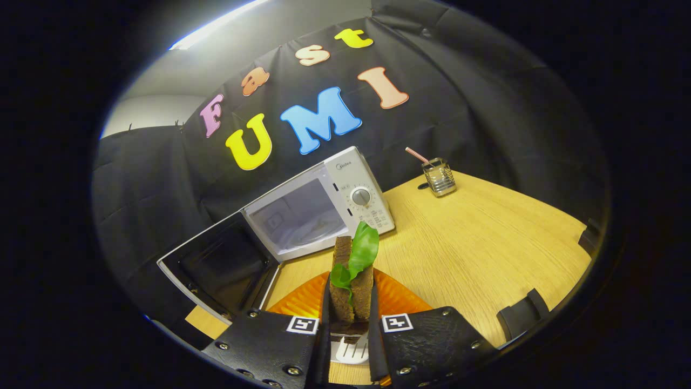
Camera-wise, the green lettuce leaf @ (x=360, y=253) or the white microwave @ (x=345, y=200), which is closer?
The green lettuce leaf, it seems.
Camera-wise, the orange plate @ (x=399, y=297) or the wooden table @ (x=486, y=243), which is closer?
The orange plate, it seems.
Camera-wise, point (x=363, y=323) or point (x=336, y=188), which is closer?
Point (x=363, y=323), it seems.
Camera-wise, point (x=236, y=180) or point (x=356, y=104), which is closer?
Point (x=356, y=104), it seems.
